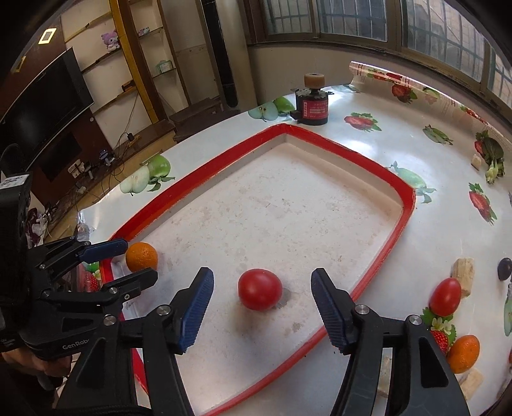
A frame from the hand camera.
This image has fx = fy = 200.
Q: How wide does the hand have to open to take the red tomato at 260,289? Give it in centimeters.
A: Probably around 3.2 centimeters.
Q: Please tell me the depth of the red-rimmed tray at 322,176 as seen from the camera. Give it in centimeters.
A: Somewhere near 22.1 centimeters.
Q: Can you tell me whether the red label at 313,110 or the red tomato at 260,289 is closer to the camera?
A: Closer: the red tomato
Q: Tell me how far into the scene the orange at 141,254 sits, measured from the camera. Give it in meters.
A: Maybe 0.159 meters.
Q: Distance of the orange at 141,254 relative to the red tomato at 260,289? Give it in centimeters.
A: approx 11.7 centimeters
